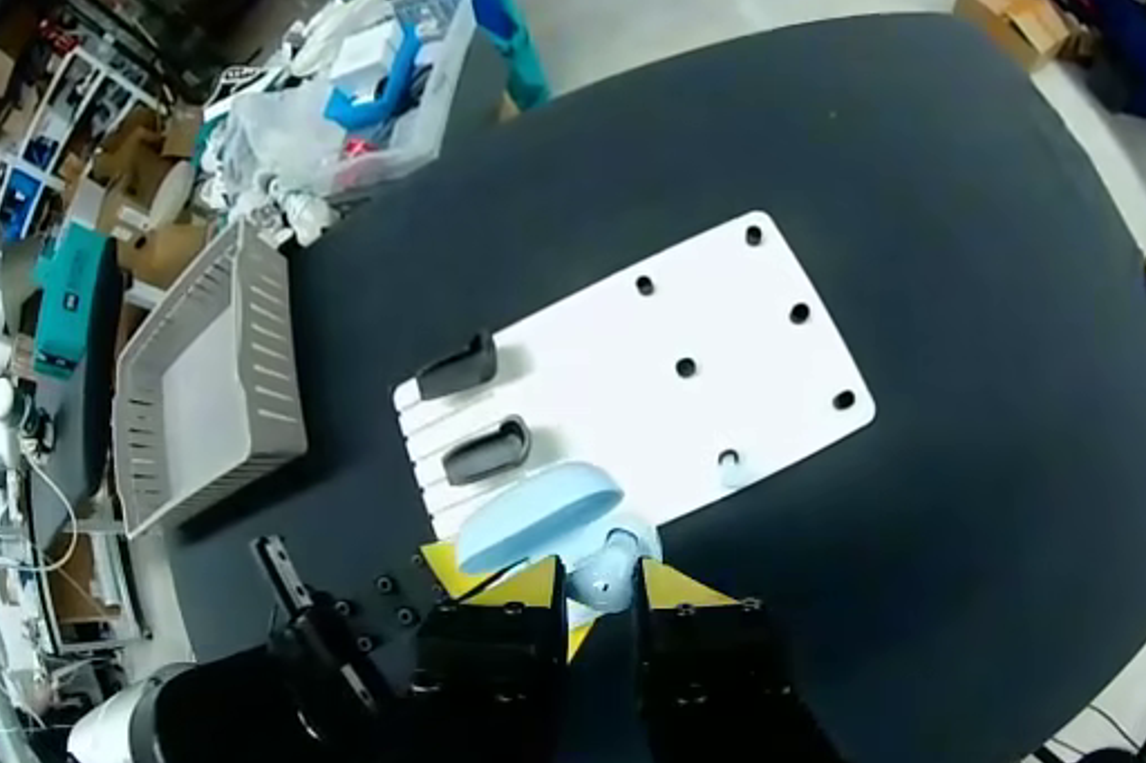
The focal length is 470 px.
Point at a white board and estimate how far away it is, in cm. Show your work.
Pixel: (600, 381)
Edge pixels: (573, 296), (678, 516)
Size in the image = √((678 − 573)² + (516 − 296)²) = 244 px
Physical size ≈ 15.8 cm
Depth = focal length × physical size / size in the image = 470 × 15.8 / 244 = 30.4 cm
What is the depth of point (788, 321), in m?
0.280
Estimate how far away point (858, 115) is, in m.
0.302
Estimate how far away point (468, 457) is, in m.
0.280
